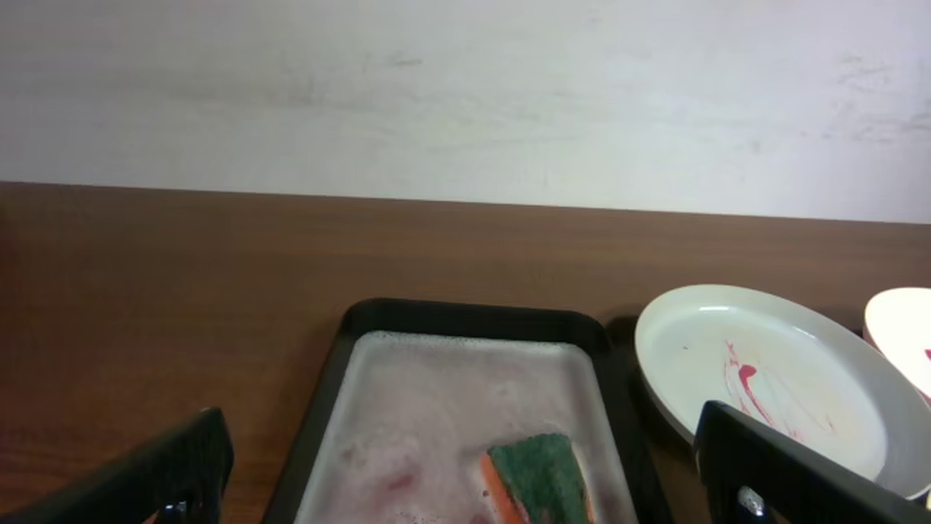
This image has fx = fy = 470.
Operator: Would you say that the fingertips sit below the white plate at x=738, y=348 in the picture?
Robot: Yes.
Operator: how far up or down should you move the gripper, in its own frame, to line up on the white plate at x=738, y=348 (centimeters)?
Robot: 15 centimeters down.
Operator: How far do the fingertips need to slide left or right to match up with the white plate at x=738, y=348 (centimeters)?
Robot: 21 centimeters right.
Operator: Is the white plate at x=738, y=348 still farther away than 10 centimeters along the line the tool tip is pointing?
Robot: Yes.
